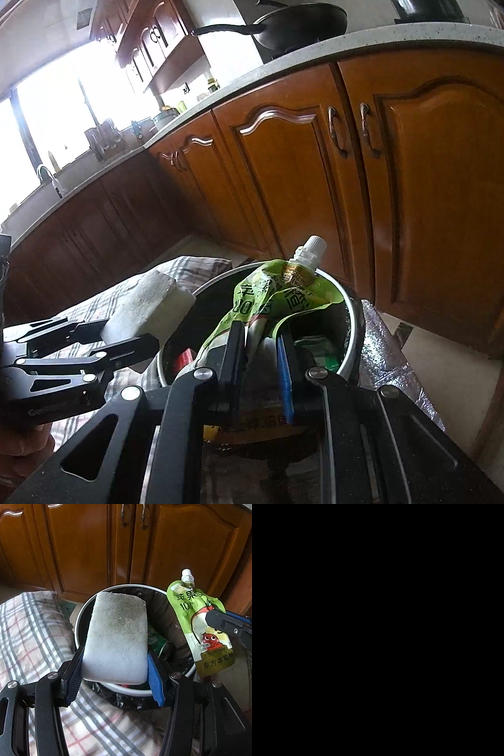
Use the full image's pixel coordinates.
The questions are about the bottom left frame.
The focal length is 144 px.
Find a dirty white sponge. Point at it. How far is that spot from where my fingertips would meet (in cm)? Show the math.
Where the fingertips would meet: at (113, 649), depth ~ 13.1 cm
Dirty white sponge: at (118, 635), depth ~ 11.0 cm
Forward = object depth - fingertip depth = 11.0 - 13.1 = -2.1 cm
Right of the fingertips ~ 0.4 cm
Down from the fingertips ~ -1.6 cm
Straight-line distance = sqrt(forward**2 + right**2 + down**2) = sqrt((-2.1)**2 + 0.4**2 + (-1.6)**2) = 2.7 cm
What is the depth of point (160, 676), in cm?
7.7
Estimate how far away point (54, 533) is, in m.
0.546
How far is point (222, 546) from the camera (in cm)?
38.9
